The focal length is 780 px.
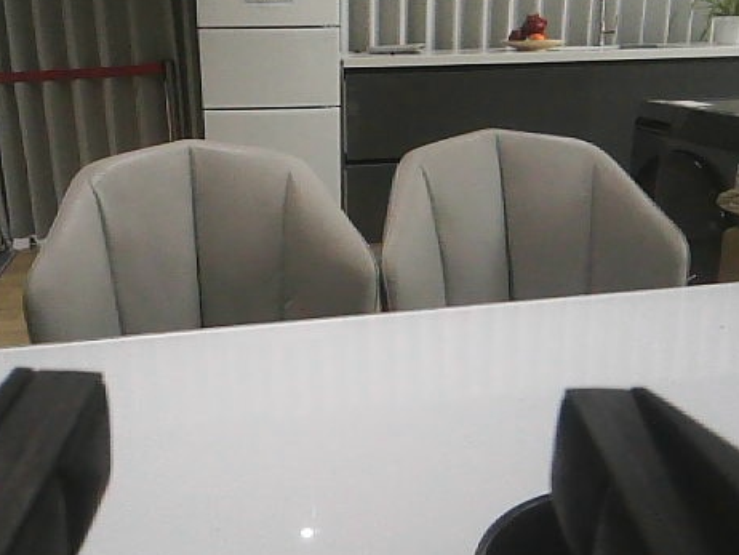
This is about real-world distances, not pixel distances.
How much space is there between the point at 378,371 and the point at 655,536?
0.721 meters

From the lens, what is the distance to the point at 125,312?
1.131 m

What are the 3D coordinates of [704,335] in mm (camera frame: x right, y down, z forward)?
(371, 63, 896)

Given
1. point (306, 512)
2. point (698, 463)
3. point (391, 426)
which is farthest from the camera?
point (391, 426)

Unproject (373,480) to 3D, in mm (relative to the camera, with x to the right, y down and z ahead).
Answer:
(3, 157, 615)

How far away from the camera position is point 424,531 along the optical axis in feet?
1.825

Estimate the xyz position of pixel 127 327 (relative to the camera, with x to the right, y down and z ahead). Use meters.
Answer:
(-0.353, 0.072, 1.133)

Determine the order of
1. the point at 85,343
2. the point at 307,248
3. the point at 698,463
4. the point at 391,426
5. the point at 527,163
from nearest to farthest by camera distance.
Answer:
the point at 698,463 → the point at 391,426 → the point at 85,343 → the point at 307,248 → the point at 527,163

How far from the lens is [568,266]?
129.0cm

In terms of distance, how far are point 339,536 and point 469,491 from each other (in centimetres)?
11.0

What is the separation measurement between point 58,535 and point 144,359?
76.4cm

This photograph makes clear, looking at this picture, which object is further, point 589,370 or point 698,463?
point 589,370

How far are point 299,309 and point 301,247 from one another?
0.308 ft

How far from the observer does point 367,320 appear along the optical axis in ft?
3.060

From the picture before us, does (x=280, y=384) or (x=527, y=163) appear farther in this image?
(x=527, y=163)

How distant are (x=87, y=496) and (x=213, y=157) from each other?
1138mm

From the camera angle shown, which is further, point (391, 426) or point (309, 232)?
point (309, 232)

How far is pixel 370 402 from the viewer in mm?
738

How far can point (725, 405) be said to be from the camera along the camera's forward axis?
737 mm

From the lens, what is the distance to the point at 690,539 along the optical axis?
0.083 meters

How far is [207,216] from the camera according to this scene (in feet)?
3.899

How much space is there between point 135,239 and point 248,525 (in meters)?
0.672

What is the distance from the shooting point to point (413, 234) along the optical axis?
1197mm
